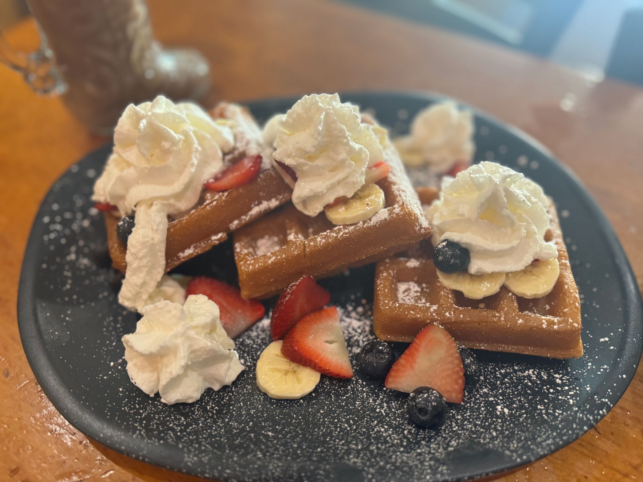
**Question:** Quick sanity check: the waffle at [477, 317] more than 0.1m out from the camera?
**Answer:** yes

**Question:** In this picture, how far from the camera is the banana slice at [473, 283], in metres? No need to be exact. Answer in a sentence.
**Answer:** I'd say 0.33m.

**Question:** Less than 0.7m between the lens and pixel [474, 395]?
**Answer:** yes

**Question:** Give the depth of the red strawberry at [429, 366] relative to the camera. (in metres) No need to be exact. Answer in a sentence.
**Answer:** It's 0.32m away.

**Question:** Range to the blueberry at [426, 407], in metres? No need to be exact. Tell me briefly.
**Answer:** Estimated at 0.30m.

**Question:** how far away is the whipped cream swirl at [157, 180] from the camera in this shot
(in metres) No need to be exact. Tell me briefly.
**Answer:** About 0.34m.

